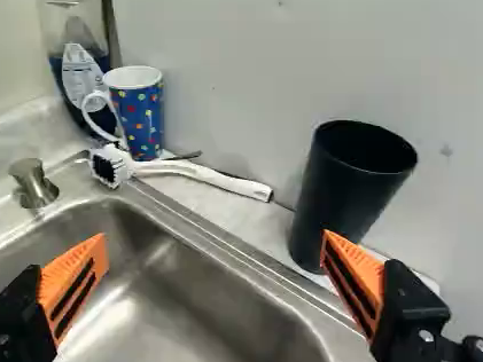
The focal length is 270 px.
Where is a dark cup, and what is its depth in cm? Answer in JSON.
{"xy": [333, 207], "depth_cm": 25.3}
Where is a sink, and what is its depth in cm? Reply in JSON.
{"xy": [179, 332], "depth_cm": 45.6}
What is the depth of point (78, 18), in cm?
40.3
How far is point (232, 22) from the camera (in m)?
0.326
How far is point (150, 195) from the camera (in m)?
0.423
